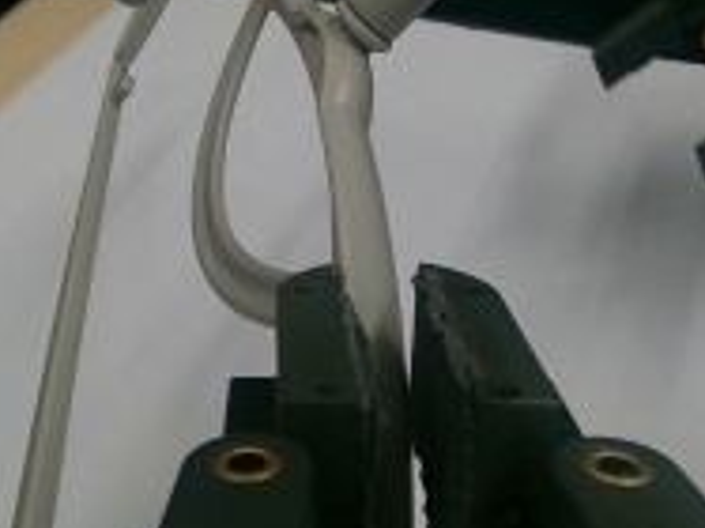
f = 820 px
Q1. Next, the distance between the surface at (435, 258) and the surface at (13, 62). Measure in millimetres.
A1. roughly 351 mm

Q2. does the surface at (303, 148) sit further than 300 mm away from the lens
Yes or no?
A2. Yes

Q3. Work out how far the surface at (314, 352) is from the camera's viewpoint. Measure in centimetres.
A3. The surface at (314, 352) sits about 8.4 cm away.

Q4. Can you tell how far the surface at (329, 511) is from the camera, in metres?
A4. Somewhere near 0.077 m.

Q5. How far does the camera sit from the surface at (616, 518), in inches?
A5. It's 2.5 in away.

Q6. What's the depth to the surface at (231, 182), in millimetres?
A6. Approximately 446 mm.

